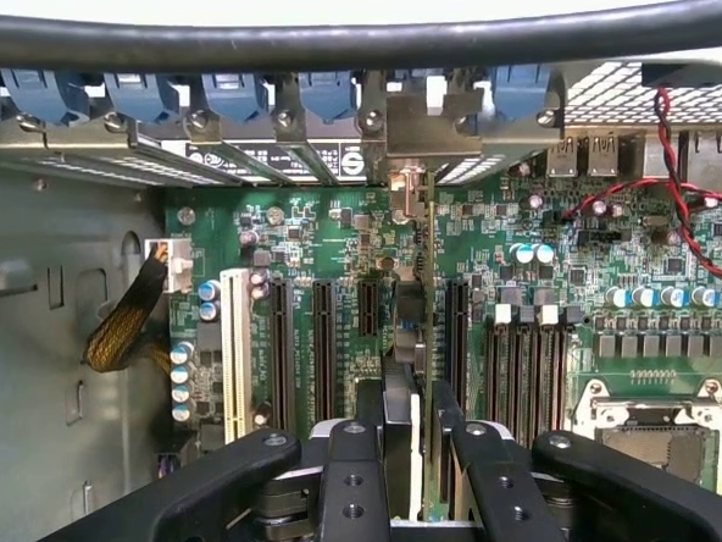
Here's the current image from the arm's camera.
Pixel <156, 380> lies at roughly 22.9 centimetres from the camera.
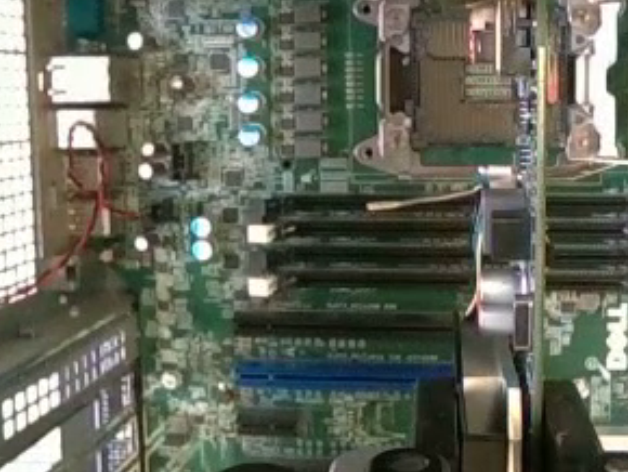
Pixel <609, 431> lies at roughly 32.5 centimetres from the camera.
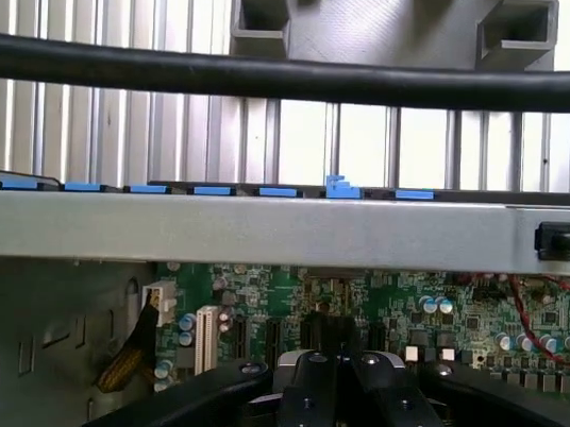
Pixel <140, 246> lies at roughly 10.6 centimetres from the camera.
